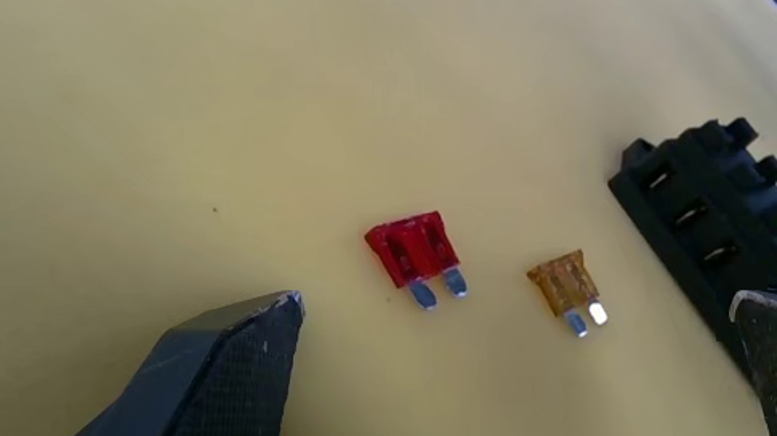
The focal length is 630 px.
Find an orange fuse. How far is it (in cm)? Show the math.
Position in the image: (569, 287)
Edges: (553, 260), (584, 335)
Apparent size = √((584 − 553)² + (335 − 260)²) = 81 px
Real size ≈ 1.9 cm
Depth = focal length × real size / apparent size = 630 × 1.9 / 81 = 14.8 cm
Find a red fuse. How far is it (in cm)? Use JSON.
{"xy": [417, 250], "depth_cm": 12.5}
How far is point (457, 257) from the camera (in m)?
0.136
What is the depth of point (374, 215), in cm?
12.8
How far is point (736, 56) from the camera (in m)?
0.355
